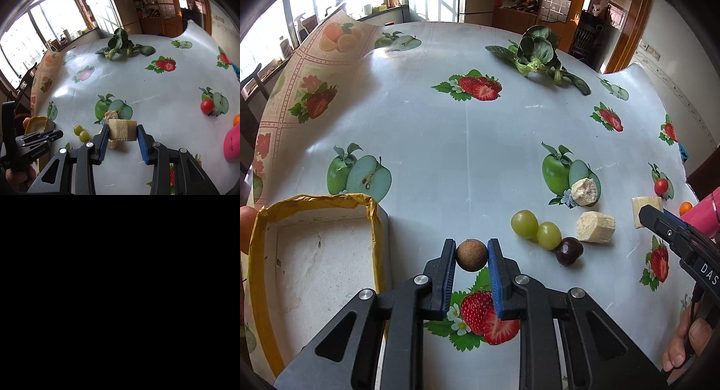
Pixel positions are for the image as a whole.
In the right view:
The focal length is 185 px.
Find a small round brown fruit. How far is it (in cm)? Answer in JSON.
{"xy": [471, 255], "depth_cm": 10.8}
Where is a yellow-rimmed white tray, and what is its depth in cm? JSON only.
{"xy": [372, 216], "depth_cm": 12.9}
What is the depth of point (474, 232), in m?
0.168
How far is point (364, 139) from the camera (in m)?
0.185
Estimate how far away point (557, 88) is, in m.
0.255
